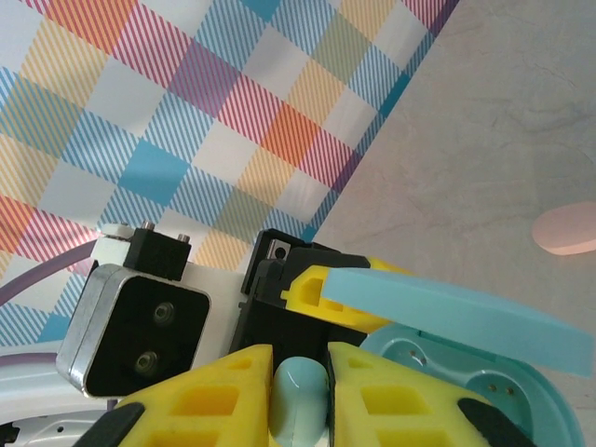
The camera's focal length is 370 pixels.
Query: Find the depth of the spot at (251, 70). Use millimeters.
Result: 604 mm
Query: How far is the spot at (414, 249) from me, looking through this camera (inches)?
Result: 18.9 in
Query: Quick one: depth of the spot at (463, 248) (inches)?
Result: 16.6 in
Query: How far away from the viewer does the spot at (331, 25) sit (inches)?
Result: 24.5 in
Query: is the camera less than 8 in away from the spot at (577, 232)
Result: no
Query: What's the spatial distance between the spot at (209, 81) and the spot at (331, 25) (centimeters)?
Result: 23.1 cm
